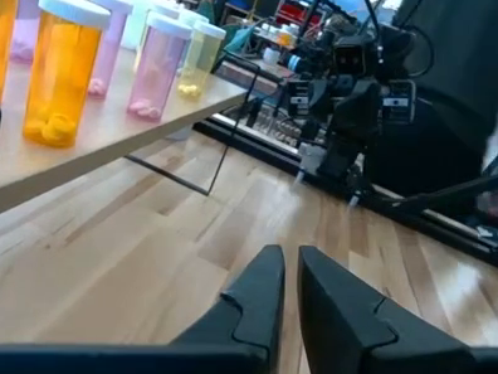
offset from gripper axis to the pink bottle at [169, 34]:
2.5 inches to the left, then 2.5 inches up.
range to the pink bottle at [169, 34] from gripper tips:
7.3 inches.
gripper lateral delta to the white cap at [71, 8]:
3.2 inches to the left.
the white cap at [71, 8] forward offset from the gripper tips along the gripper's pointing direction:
2.8 inches.
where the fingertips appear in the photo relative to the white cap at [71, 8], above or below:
Below.
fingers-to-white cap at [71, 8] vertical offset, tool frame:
2.7 inches up.
